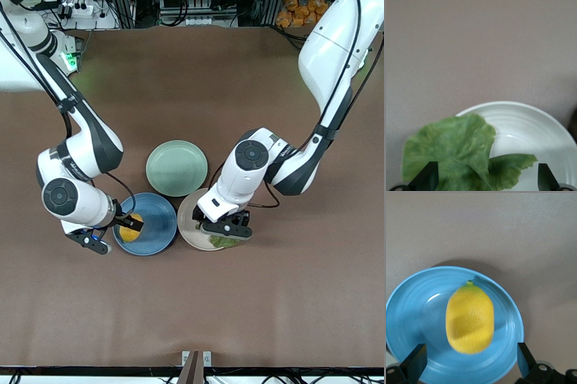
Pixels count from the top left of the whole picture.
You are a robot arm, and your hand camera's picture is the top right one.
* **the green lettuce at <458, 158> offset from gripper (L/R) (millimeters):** left 35
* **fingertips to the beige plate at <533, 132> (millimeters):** 78
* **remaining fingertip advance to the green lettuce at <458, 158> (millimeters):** 25
